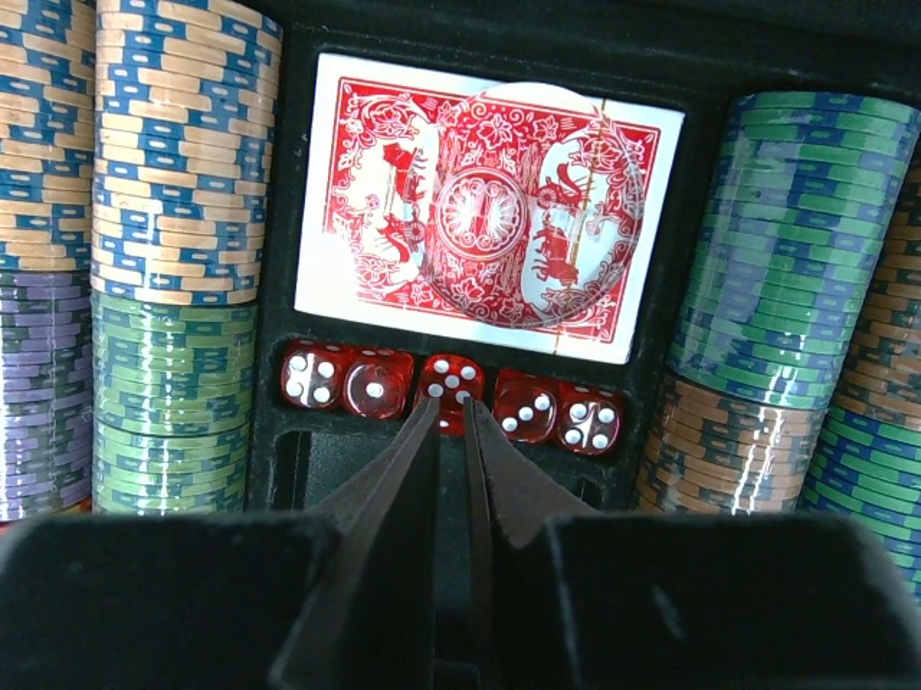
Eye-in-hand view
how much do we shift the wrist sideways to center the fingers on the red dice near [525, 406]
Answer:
About 21 millimeters right, I think.
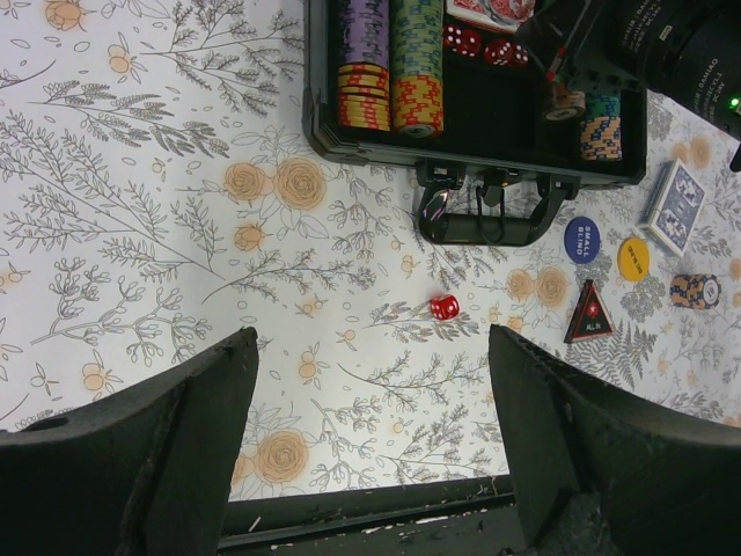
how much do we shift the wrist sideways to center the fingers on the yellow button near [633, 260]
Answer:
About 283 millimeters right, I think.
